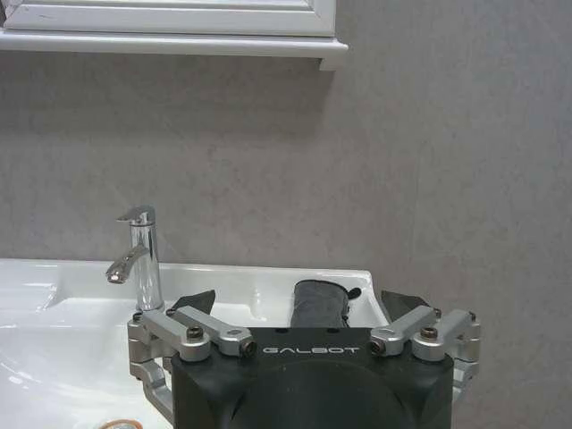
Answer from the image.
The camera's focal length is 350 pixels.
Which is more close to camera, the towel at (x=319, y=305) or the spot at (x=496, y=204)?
the towel at (x=319, y=305)
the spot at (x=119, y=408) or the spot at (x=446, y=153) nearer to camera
the spot at (x=119, y=408)
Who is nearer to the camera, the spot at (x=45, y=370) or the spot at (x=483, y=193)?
the spot at (x=45, y=370)
